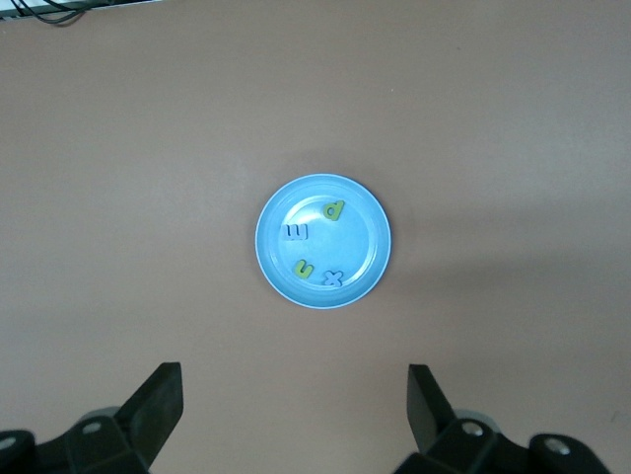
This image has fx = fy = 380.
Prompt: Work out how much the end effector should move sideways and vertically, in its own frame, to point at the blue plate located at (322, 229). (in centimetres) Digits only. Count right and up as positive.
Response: [1.6, 4.3]

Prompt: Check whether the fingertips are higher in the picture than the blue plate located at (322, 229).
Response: no

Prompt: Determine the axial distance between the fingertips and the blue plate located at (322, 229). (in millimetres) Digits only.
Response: 423

